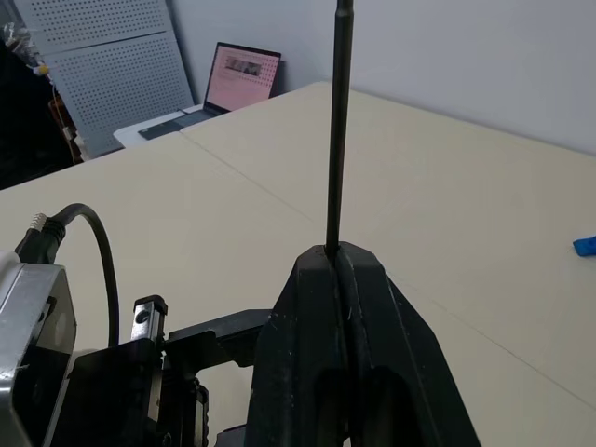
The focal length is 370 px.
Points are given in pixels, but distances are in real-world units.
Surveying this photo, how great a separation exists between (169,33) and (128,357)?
155.9 cm

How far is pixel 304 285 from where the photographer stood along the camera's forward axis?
0.073 m

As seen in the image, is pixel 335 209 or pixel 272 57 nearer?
pixel 335 209

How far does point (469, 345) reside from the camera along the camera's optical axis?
1.020 feet

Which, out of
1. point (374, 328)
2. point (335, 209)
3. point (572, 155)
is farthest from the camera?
point (572, 155)

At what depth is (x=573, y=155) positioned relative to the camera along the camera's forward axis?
1.832 feet

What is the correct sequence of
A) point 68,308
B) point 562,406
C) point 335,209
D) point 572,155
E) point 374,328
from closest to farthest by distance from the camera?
point 374,328 → point 335,209 → point 68,308 → point 562,406 → point 572,155

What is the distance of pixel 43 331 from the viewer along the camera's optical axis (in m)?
0.096

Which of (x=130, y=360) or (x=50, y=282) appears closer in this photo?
(x=50, y=282)

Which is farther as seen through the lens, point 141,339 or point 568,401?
point 568,401

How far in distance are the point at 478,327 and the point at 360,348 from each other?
0.315 m

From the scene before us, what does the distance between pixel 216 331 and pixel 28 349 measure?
82 mm

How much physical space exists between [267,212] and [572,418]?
370 millimetres

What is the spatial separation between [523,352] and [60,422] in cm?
33.0

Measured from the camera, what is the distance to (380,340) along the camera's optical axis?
6.1 cm

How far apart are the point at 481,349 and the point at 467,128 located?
478 mm

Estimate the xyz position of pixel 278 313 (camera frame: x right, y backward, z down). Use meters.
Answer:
(-0.003, -0.071, 0.018)

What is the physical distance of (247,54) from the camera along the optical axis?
3.618ft

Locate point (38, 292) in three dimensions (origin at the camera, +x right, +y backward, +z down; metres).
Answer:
(-0.068, -0.097, 0.019)

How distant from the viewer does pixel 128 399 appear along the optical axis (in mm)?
117

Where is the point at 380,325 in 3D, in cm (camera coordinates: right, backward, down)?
(1.5, -6.4, 1.8)

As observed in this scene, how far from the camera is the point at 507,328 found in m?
0.322

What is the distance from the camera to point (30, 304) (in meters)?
0.094
